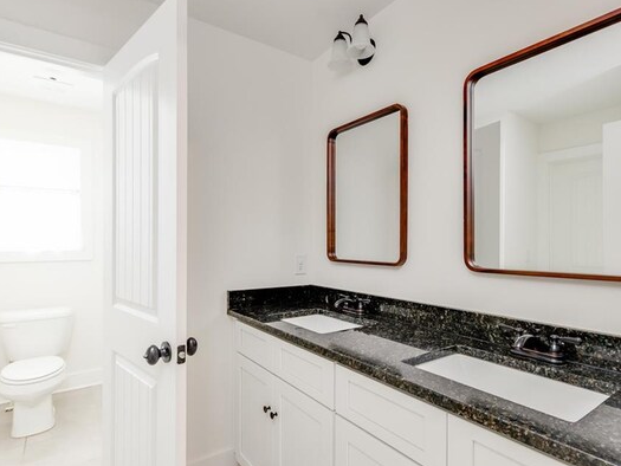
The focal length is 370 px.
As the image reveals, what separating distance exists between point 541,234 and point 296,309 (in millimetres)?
1174

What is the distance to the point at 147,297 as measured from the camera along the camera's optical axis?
1.35m

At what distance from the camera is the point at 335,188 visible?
209 centimetres

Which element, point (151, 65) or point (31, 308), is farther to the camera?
point (31, 308)

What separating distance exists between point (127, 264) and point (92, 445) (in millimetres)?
1441

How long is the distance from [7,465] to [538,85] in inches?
121

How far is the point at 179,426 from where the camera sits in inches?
46.6

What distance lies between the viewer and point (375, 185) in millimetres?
1874

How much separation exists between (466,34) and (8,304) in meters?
3.40

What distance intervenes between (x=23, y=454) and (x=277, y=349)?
176 centimetres

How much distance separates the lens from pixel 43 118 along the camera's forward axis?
2.92m

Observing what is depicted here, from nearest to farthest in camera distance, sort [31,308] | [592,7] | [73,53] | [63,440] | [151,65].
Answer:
[592,7], [151,65], [73,53], [63,440], [31,308]

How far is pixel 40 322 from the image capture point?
8.74 ft

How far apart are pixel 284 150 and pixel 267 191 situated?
0.27 meters

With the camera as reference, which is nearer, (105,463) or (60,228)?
(105,463)

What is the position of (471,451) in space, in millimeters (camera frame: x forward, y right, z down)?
(819, 366, 496)

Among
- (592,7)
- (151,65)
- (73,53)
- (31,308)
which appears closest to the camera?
(592,7)

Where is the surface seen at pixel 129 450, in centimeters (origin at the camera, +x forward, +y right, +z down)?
(147, -72, 87)

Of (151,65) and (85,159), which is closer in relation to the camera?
(151,65)

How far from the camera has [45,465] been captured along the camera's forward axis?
2.00 meters

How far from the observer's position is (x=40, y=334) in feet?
8.73

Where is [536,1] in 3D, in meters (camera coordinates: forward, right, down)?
(1.23, 0.76, -0.77)

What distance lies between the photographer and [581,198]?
3.63 feet
